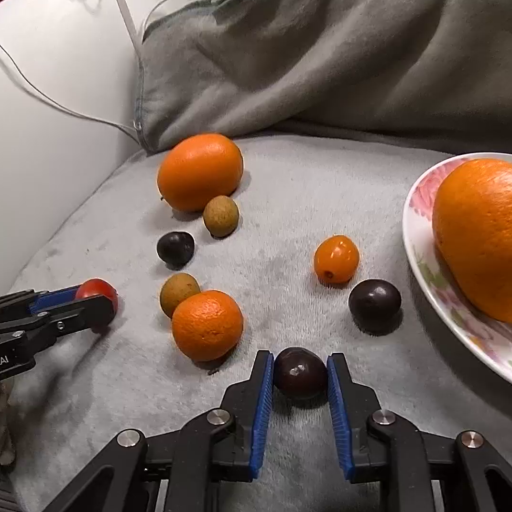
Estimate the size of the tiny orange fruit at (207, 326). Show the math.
True size ≈ 3.2 cm
Edges: (196, 294), (219, 357)
Size in pixels = √((219 − 196)² + (357 − 294)²) = 67 px
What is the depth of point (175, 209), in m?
0.25
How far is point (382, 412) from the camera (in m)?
0.08
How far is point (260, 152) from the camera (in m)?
0.28
